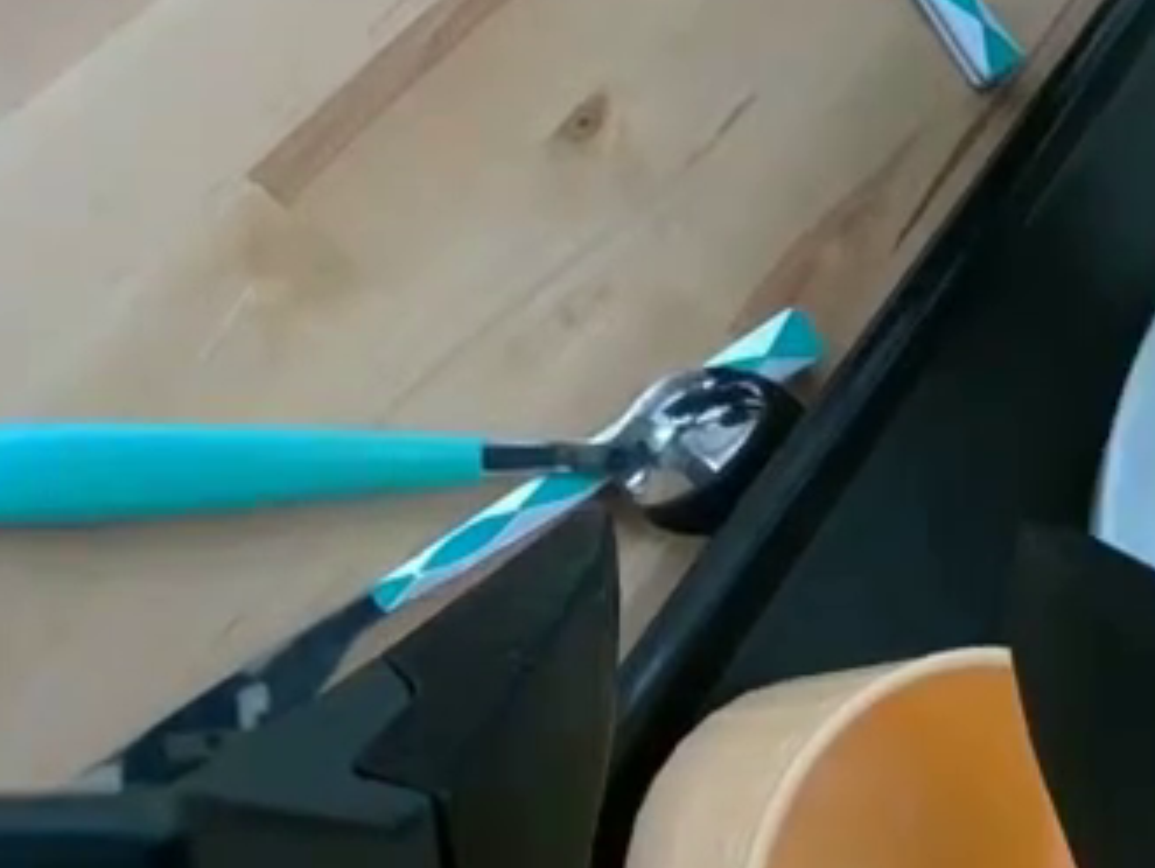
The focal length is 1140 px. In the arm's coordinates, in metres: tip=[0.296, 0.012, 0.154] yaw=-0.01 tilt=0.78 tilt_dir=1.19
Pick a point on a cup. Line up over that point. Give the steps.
Cup: pixel (862, 827)
Where the gripper would land: (520, 694)
Offset right in the image ≈ 0.071 m
Offset up in the image ≈ -0.027 m
Image right, in the arm's axes = (cos(yaw), sin(yaw)) = (cos(-0.01), sin(-0.01)) = (1.000, -0.010)
Image up, in the arm's axes = (-sin(yaw), cos(yaw)) = (0.010, 1.000)
Move = offset right × image right + offset up × image up = 0.071 × (1.000, -0.010) + (-0.027) × (0.010, 1.000) = (0.071, -0.028) m
Goal = tip + move = (0.296, 0.012) + (0.071, -0.028) = (0.367, -0.016) m
Distance to move = √(0.071² + (-0.028)²) = 0.076 m
Already lined up (within 0.02 m)? 0.076 ≥ 0.02, so no
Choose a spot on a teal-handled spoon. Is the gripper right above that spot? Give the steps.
Teal-handled spoon: pixel (183, 467)
Where the gripper would land: (520, 694)
Offset right in the image ≈ -0.072 m
Offset up in the image ≈ 0.041 m
Image right, in the arm's axes = (cos(yaw), sin(yaw)) = (cos(-0.01), sin(-0.01)) = (1.000, -0.010)
Image up, in the arm's axes = (-sin(yaw), cos(yaw)) = (0.010, 1.000)
Move = offset right × image right + offset up × image up = -0.072 × (1.000, -0.010) + 0.041 × (0.010, 1.000) = (-0.072, 0.042) m
Goal = tip + move = (0.296, 0.012) + (-0.072, 0.042) = (0.224, 0.054) m
Distance to move = √((-0.072)² + 0.042²) = 0.083 m
Lined up (within 0.02 m)? 0.083 ≥ 0.02, so no
